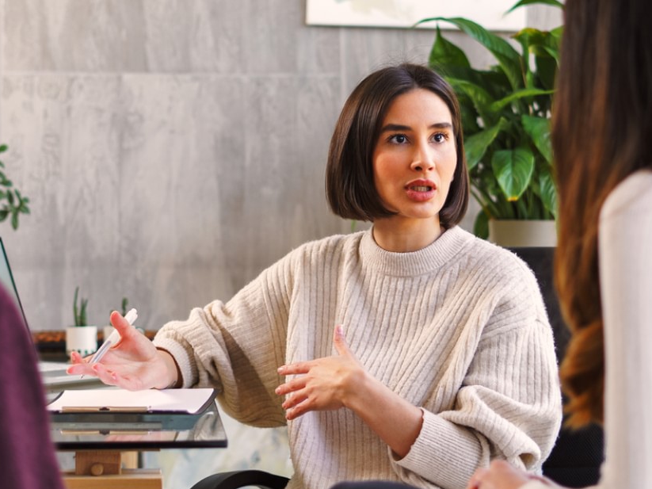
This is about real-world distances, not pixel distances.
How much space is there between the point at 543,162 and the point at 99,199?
4.78 ft

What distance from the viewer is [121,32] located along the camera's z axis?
11.9ft

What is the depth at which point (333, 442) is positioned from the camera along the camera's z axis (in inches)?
82.6

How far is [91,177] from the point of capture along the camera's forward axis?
3.64 metres

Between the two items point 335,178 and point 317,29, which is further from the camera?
point 317,29

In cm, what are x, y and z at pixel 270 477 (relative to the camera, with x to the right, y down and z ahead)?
(-11, 46, 214)

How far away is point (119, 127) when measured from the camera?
364 centimetres

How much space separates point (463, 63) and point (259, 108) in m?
0.72

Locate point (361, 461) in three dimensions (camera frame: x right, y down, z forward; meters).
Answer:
(0.07, 0.41, 2.07)

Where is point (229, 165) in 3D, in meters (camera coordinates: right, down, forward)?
(-0.33, -0.27, 3.68)

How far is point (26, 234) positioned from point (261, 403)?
1.59m

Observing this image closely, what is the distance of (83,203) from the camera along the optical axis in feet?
11.9

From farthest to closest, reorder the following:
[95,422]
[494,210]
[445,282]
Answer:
1. [494,210]
2. [445,282]
3. [95,422]

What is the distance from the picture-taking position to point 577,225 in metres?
1.27

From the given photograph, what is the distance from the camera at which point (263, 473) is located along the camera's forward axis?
2.17 meters

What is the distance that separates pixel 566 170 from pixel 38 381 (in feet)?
2.12

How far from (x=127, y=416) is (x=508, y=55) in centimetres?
197

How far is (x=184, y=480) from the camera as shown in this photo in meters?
3.47

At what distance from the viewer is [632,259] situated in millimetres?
1100

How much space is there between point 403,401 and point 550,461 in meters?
0.60

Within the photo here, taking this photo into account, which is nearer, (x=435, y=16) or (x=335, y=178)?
(x=335, y=178)

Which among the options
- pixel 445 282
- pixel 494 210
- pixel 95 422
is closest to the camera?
pixel 95 422

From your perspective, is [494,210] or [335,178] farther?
[494,210]
